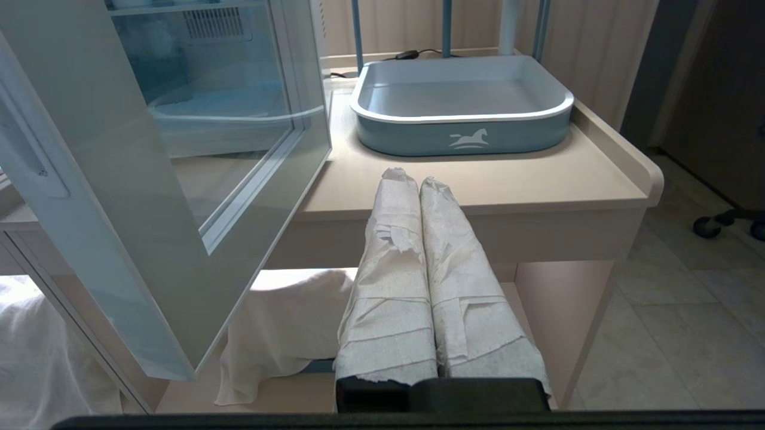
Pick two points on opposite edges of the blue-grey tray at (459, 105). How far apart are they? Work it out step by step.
True span ≈ 32.5 cm
Edges: (353, 110), (573, 101)
Span in the image = √((573 − 353)² + (110 − 101)²) = 220 px
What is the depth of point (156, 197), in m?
0.231
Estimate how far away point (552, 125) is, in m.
0.555
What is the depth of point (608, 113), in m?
1.101
